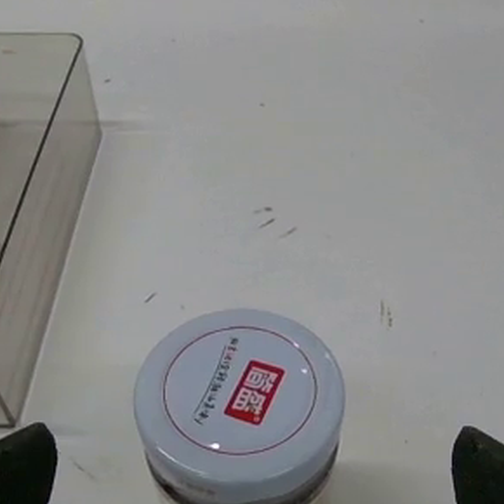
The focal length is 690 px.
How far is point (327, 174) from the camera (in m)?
0.402
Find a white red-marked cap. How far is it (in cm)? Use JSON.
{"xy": [240, 388], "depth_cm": 19.5}
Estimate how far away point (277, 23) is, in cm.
51.1
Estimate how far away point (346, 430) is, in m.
0.297
